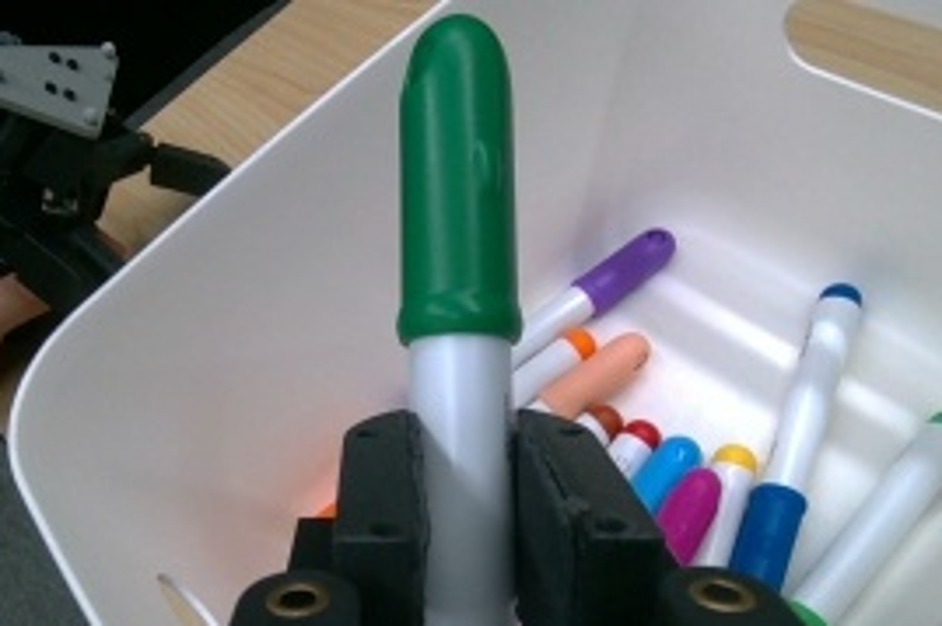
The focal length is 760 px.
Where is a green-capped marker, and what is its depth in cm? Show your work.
Location: (460, 173)
Opposite edges: (399, 181), (511, 177)
Size in the image = sqrt((511 - 399)**2 + (181 - 177)**2) = 112 px
True size ~ 1.5 cm
Depth = focal length * true size / size in the image = 760 * 1.5 / 112 = 10.2 cm
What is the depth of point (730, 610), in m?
0.067
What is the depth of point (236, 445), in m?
0.254
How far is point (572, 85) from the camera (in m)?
0.257
